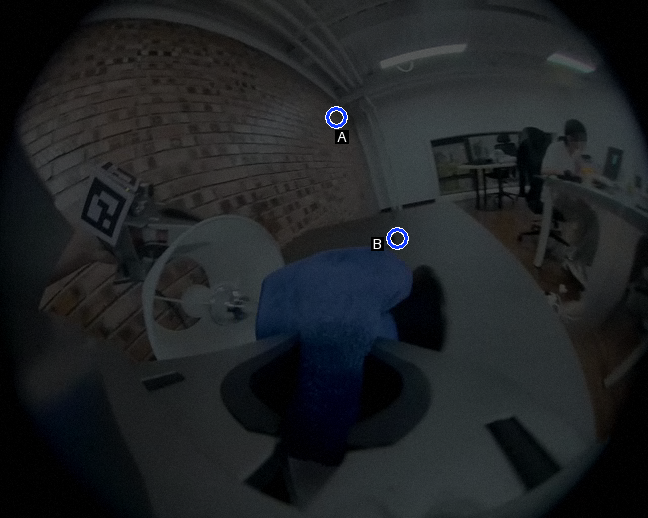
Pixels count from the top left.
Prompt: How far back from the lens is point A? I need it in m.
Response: ~1.755 metres.

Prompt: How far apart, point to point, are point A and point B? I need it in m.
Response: ~2.377 metres.

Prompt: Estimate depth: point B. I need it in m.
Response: ~0.436 metres.

